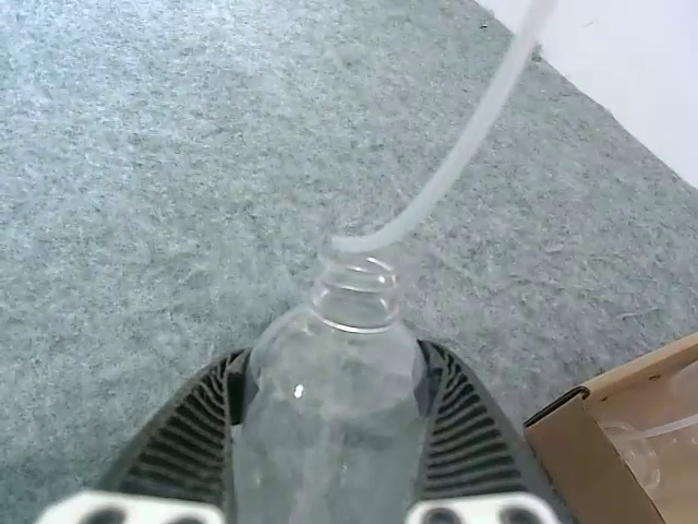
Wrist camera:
[INFO] viewer distance to the surface at (336, 48): 38.5 cm
[INFO] more distant: the surface at (456, 189) or the surface at (479, 346): The surface at (456, 189)
[INFO] the surface at (67, 44) behind the surface at (118, 316) (depth): 10.0 cm
[INFO] depth reading for the surface at (488, 354): 25.6 cm
[INFO] the surface at (390, 188) distance from lens: 30.8 cm
[INFO] straight-line distance the surface at (488, 354) to the surface at (456, 189): 11.6 cm
